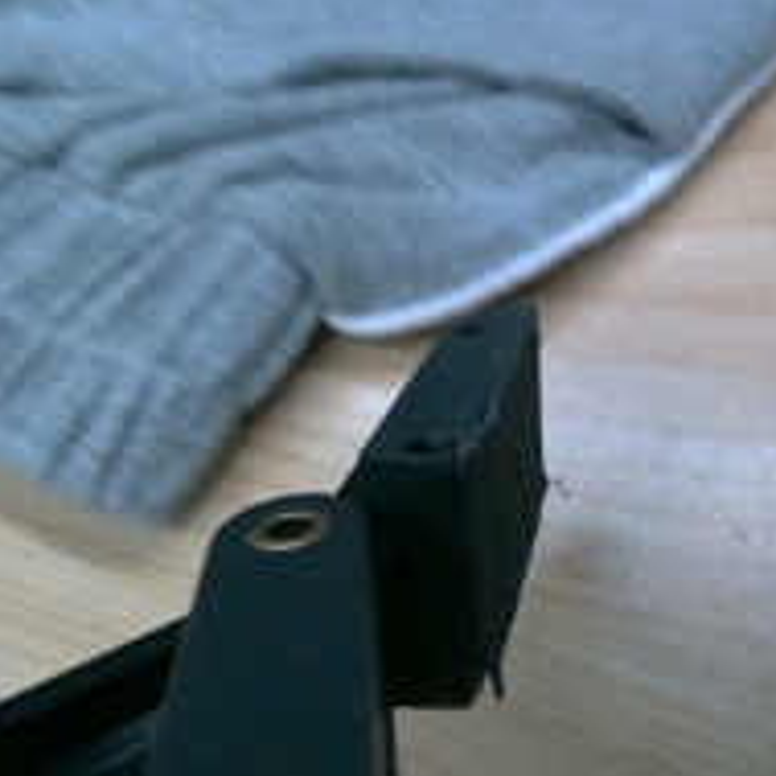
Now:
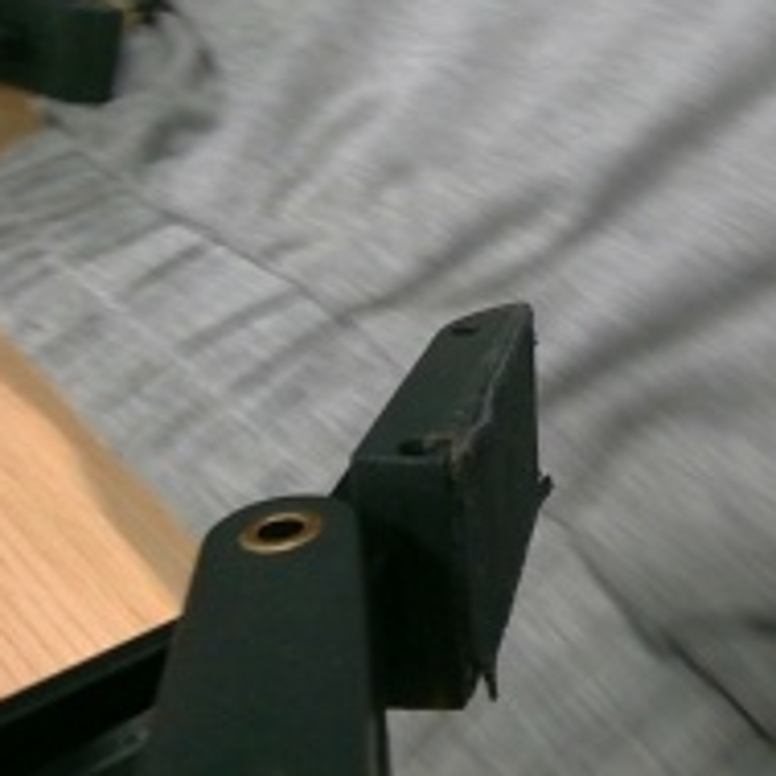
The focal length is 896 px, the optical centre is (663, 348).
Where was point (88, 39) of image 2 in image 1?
moved
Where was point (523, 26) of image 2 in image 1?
out of view
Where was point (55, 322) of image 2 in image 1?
out of view
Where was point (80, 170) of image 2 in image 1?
out of view
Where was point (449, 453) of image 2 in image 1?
on the gripper
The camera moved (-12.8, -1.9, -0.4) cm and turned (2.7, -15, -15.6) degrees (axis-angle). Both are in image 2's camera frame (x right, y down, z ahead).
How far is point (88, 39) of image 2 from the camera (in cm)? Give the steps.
In image 1: it moved, so can't triangulate
Estimated depth ≈ 18.6 cm
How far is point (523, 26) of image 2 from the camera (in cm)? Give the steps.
In image 1: out of view, so can't triangulate
Estimated depth ≈ 23.7 cm
